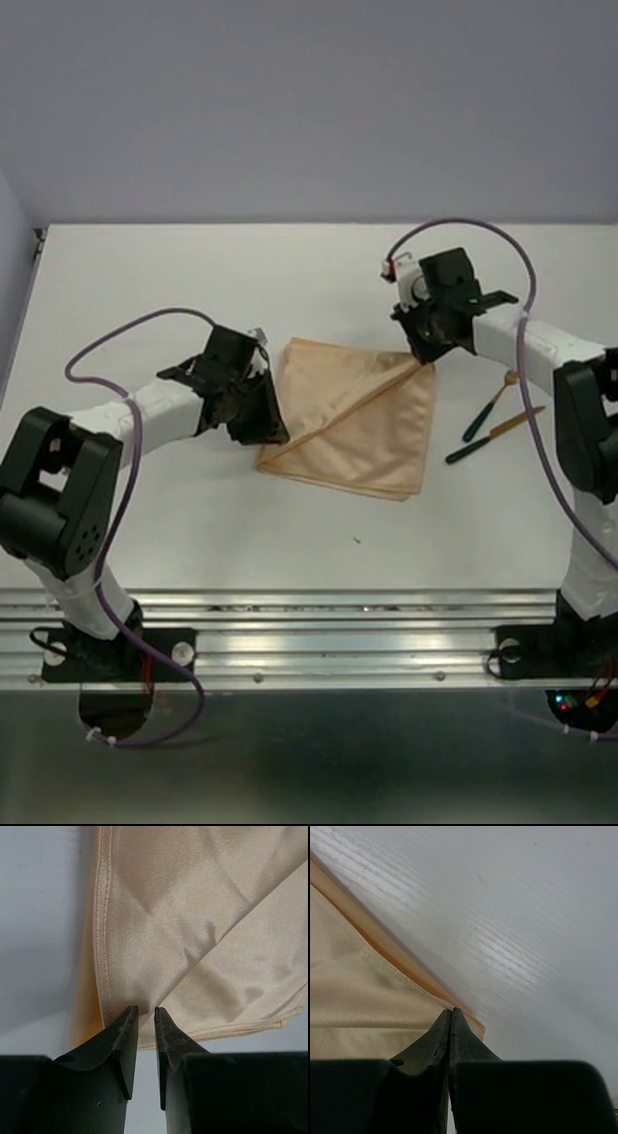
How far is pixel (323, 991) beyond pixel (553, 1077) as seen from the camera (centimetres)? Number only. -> 13.9
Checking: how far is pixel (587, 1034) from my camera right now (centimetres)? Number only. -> 20.1
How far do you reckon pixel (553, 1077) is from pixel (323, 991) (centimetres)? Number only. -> 17.6
